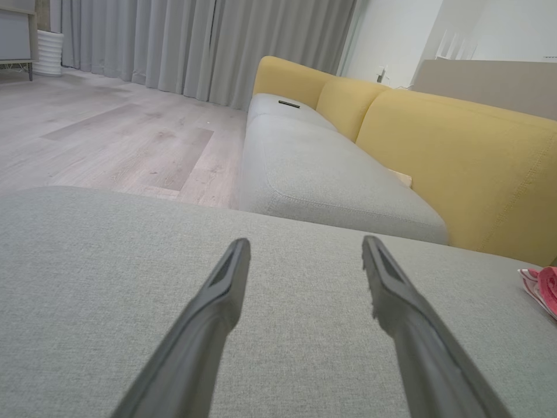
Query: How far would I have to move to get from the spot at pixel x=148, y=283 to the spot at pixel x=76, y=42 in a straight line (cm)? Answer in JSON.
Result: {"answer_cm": 402.0}
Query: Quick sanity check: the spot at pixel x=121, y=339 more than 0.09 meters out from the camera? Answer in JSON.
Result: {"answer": true}
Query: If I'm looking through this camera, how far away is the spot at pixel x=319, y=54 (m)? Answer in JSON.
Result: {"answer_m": 3.442}
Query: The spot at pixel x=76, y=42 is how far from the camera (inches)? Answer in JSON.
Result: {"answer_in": 126.2}
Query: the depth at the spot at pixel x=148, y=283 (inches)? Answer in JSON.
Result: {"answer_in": 10.7}
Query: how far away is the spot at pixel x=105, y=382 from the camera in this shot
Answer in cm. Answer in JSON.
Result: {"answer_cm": 18.9}
